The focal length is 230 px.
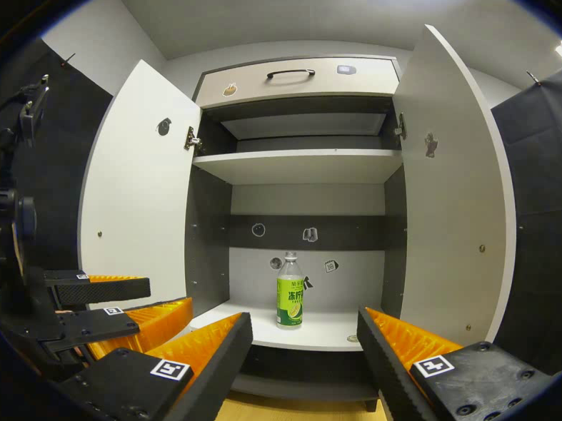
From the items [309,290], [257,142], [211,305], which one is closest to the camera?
[211,305]

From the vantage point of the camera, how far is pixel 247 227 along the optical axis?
0.735 m

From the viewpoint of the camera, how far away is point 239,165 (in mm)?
537

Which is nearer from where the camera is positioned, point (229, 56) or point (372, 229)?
point (372, 229)

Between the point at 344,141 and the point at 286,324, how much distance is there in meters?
0.642

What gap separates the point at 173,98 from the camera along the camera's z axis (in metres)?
0.393

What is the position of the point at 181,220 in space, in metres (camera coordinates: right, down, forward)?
(-0.219, 0.024, 0.471)

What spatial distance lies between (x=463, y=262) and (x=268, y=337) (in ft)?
1.443

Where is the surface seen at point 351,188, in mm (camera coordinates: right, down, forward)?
(217, -79, 676)

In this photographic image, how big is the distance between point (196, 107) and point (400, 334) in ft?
1.970

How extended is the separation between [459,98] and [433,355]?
0.904ft

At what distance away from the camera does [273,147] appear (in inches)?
29.64

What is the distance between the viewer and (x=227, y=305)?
2.150 ft

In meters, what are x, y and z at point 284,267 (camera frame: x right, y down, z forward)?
(0.007, 0.152, 0.525)

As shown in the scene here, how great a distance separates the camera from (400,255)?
1.520ft

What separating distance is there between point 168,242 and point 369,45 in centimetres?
190.8

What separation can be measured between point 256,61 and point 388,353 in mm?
689

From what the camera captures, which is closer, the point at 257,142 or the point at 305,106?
the point at 305,106

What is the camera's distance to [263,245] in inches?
28.29

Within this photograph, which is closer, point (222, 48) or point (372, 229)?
point (372, 229)

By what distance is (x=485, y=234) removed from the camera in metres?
0.149

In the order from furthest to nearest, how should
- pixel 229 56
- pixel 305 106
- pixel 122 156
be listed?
pixel 229 56
pixel 305 106
pixel 122 156

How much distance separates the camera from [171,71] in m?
1.436
